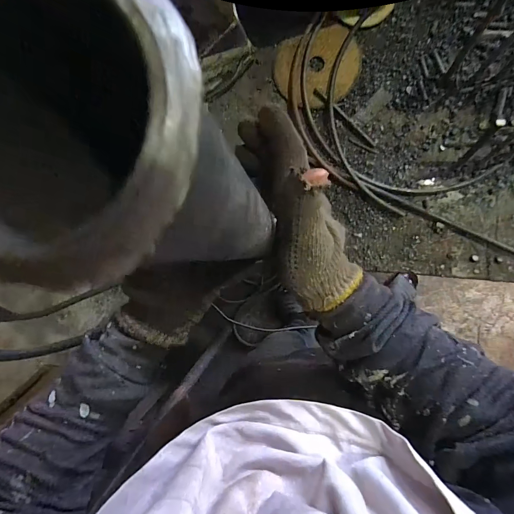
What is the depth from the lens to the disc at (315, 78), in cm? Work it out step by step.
Edges: (273, 66), (360, 66)
True size across the view ≈ 9.1 cm
Size in the image = 360 - 273 = 87 px
Focal length ≈ 310 px
Distance = focal length * true size / size in the image = 310 * 9.1 / 87 = 32.4 cm
